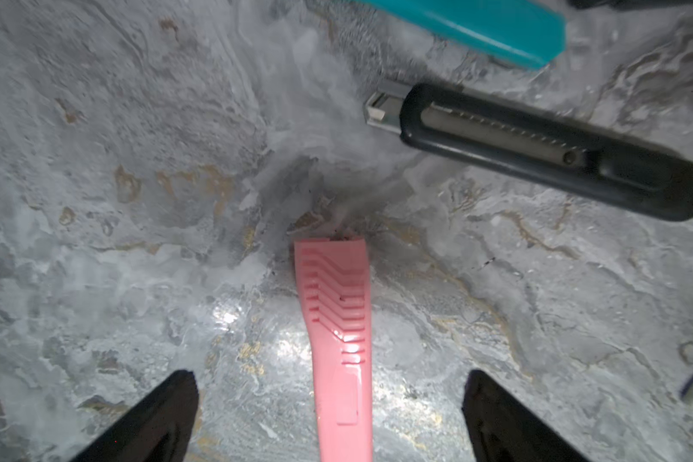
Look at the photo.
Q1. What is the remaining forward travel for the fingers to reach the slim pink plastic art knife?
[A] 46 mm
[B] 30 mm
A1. [A]

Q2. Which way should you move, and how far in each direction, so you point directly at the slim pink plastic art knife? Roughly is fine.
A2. 0 mm right / 17 mm up

